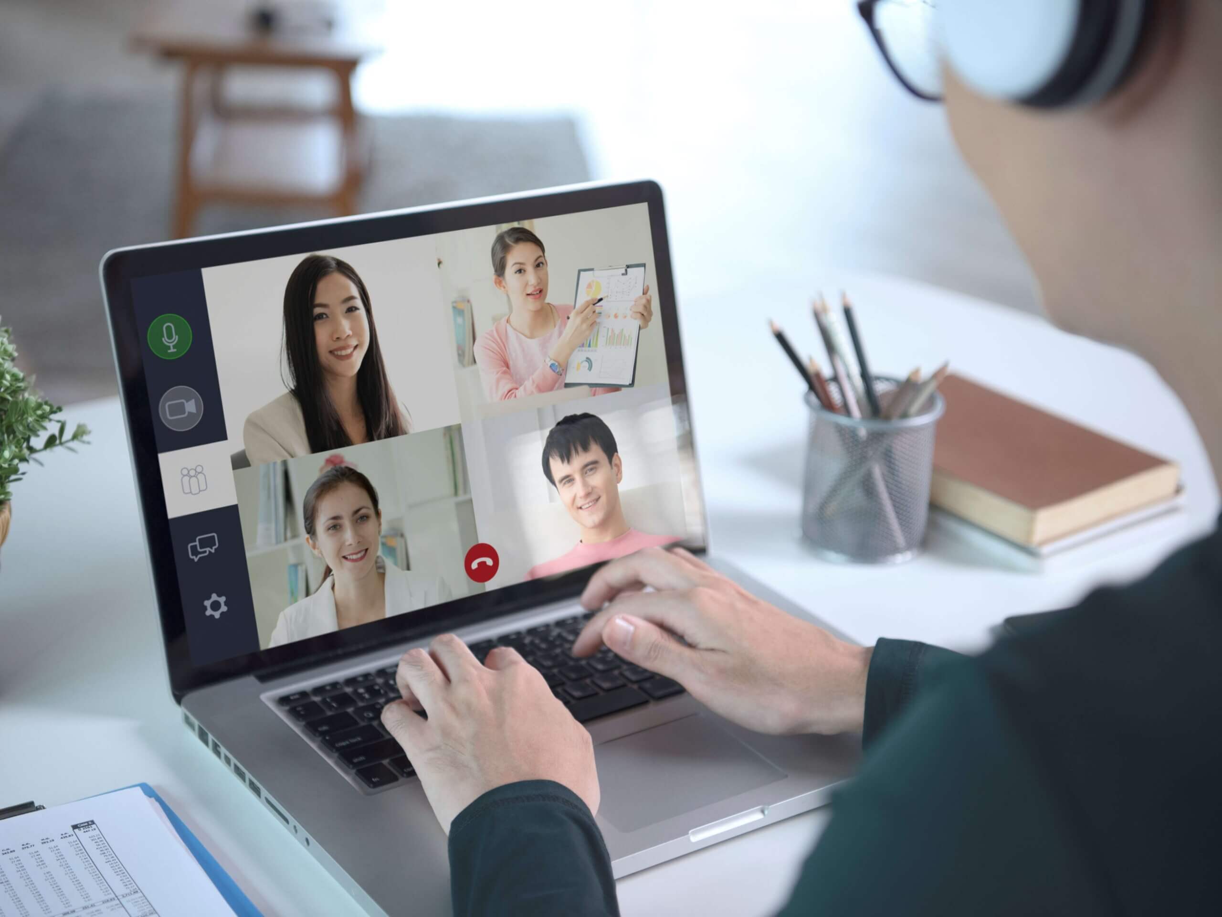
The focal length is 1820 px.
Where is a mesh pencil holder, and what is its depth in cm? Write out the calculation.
Location: (868, 482)
Edges: (853, 560), (885, 379)
Apparent size = sqrt((885 - 853)**2 + (560 - 379)**2) = 184 px
Actual size ~ 11.3 cm
Distance = focal length * actual size / apparent size = 1820 * 11.3 / 184 = 111.8 cm
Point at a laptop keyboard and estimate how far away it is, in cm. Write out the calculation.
Location: (537, 645)
Edges: (306, 730), (676, 682)
Apparent size = sqrt((676 - 306)**2 + (730 - 682)**2) = 373 px
Actual size ~ 20.0 cm
Distance = focal length * actual size / apparent size = 1820 * 20.0 / 373 = 97.6 cm
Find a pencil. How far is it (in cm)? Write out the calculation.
Location: (860, 357)
Edges: (842, 291), (878, 416)
Apparent size = sqrt((878 - 842)**2 + (416 - 291)**2) = 130 px
Actual size ~ 8.0 cm
Distance = focal length * actual size / apparent size = 1820 * 8.0 / 130 = 112.0 cm
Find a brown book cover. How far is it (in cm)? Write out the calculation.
Location: (1035, 468)
Edges: (935, 444), (1172, 495)
Apparent size = sqrt((1172 - 935)**2 + (495 - 444)**2) = 242 px
Actual size ~ 15.6 cm
Distance = focal length * actual size / apparent size = 1820 * 15.6 / 242 = 117.3 cm
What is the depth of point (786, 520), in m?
1.184
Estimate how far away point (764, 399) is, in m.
1.347
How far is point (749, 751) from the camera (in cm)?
94.1
